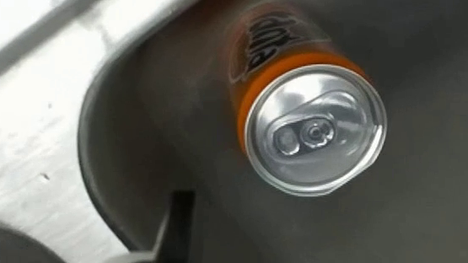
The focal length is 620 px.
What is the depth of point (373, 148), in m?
0.24
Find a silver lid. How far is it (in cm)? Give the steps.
Pixel: (316, 117)
Endpoints: (256, 171), (372, 86)
Apparent size = √((372 - 256)² + (171 - 86)²) = 144 px
True size ≈ 5.3 cm
Distance = focal length · true size / apparent size = 620 · 5.3 / 144 = 22.8 cm
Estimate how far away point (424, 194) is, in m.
0.37
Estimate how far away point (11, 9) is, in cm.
18.1
